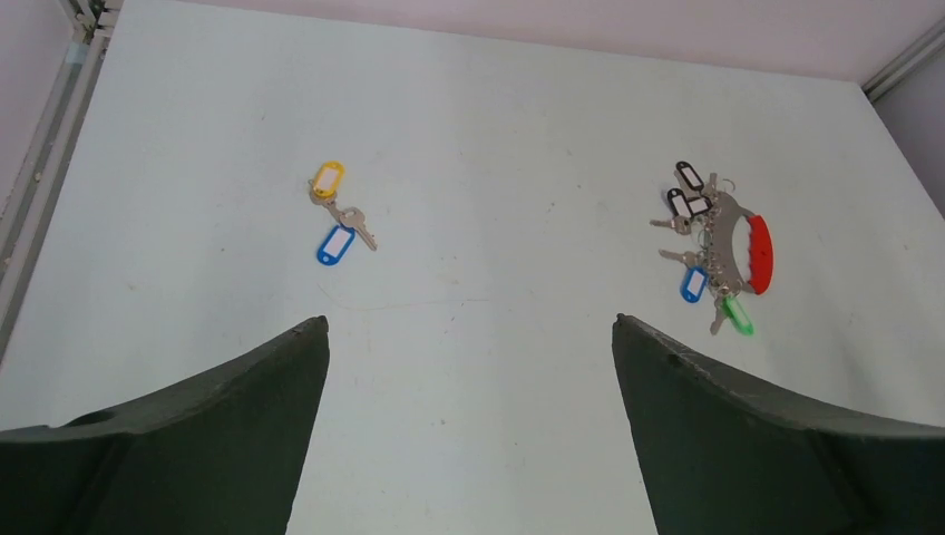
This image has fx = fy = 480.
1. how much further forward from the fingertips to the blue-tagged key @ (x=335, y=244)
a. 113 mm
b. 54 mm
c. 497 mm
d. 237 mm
d.
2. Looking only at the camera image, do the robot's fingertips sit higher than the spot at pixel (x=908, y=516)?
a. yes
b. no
a.
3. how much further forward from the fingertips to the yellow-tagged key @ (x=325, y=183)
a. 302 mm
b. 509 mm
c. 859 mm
a.
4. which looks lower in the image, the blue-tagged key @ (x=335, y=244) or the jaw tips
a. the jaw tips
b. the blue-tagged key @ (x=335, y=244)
a.
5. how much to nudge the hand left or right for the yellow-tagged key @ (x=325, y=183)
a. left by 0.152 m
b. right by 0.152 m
a.
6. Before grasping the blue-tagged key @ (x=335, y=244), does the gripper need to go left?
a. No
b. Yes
b.
